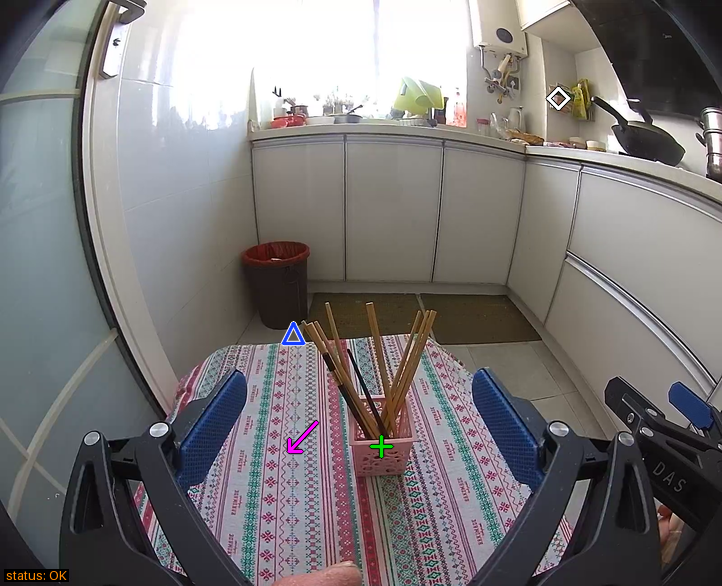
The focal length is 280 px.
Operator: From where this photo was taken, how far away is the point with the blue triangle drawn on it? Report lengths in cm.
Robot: Its depth is about 107.8 cm.
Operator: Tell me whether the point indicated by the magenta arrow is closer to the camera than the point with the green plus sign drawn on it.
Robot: No.
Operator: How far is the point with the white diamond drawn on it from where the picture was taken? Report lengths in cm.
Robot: Its depth is about 92.3 cm.
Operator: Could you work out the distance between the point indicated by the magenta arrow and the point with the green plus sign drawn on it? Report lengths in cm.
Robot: They're about 16.5 cm apart.
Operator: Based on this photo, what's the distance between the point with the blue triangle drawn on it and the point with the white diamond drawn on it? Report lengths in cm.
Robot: roughly 181.1 cm
